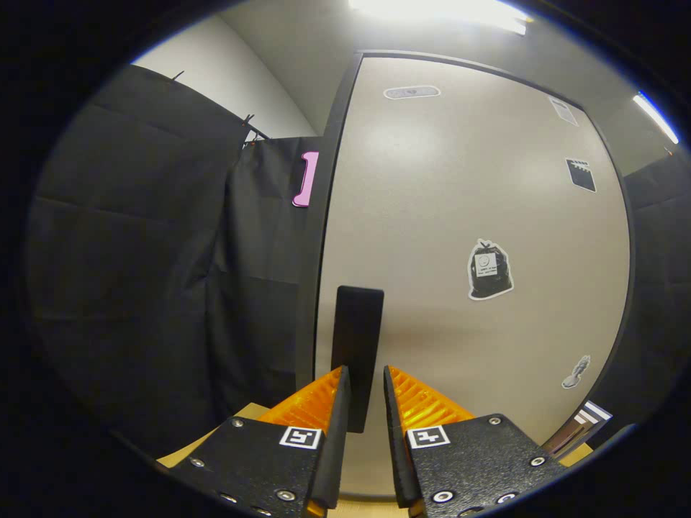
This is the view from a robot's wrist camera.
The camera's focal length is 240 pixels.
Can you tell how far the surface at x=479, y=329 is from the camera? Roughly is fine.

Roughly 15 cm.

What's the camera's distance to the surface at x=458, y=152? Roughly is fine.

Roughly 16 cm.

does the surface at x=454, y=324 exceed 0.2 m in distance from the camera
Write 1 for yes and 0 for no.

0

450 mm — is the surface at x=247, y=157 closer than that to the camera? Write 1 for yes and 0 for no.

0

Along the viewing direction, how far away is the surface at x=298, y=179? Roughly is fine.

Roughly 100 cm.

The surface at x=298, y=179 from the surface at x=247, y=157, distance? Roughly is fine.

Roughly 33 cm.

